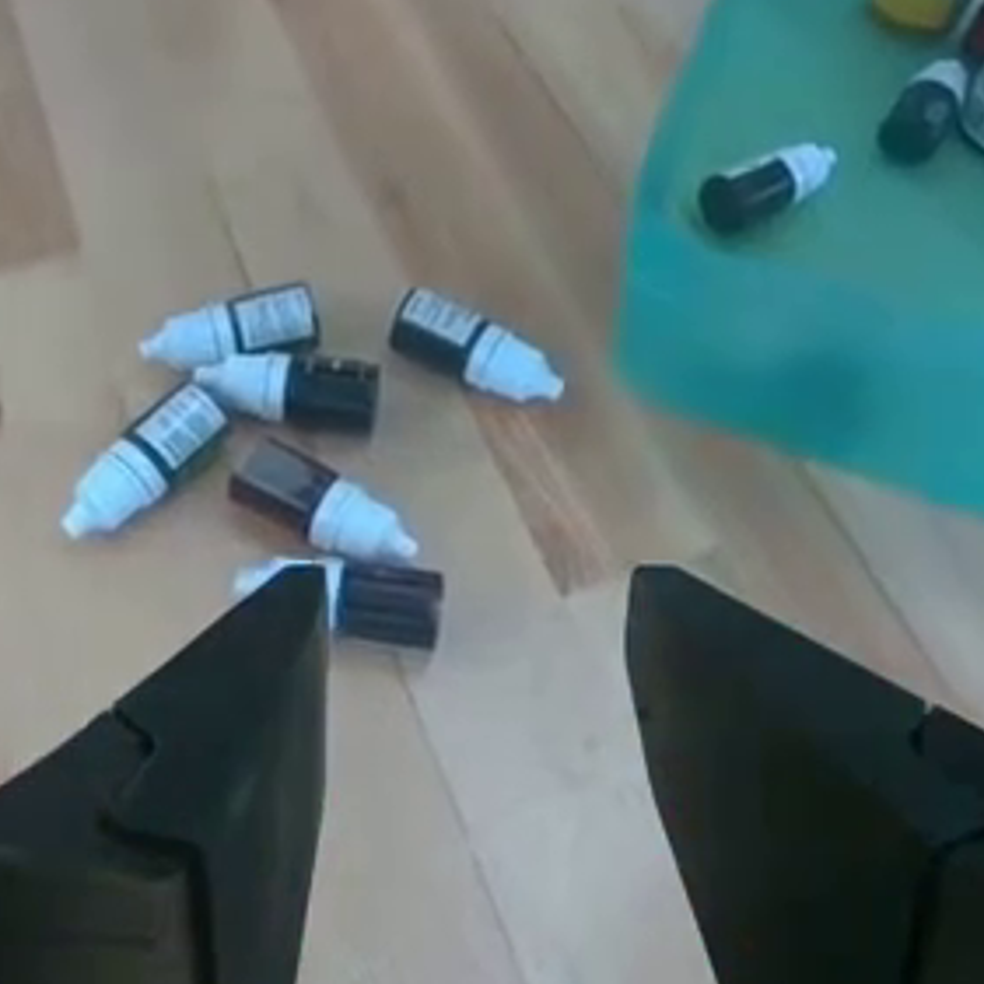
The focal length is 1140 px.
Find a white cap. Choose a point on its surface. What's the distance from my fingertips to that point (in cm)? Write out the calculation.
Where the fingertips would meet: pixel (480, 605), depth ≈ 10.9 cm
White cap: pixel (246, 376), depth ≈ 29.5 cm
Forward = object depth - fingertip depth = 29.5 - 10.9 = 18.6 cm
Right of the fingertips ≈ -4.3 cm
Down from the fingertips ≈ -2.8 cm
Distance = sqrt(forward^2 + right^2 + down^2) = sqrt(18.6^2 + (-4.3)^2 + (-2.8)^2) = 19.3 cm
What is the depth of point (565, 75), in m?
0.39
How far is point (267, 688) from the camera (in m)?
0.08
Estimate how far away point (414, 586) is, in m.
0.26
